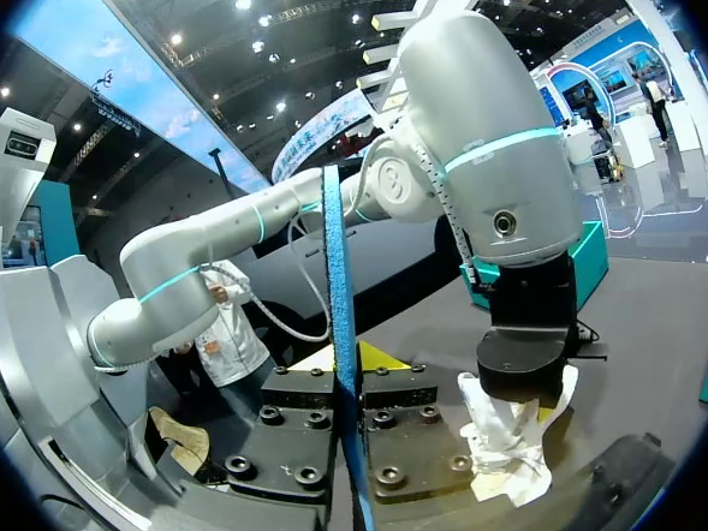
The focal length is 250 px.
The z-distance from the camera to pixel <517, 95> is 0.10 metres.
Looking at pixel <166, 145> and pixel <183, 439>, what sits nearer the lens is pixel <183, 439>.
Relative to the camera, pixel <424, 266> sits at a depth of 2.81 metres.
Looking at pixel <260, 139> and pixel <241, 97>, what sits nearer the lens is pixel <241, 97>.
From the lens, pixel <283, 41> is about 3.50 metres away.
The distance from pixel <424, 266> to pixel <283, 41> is 5.07 metres.
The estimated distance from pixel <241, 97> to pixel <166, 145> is 2.19 metres.
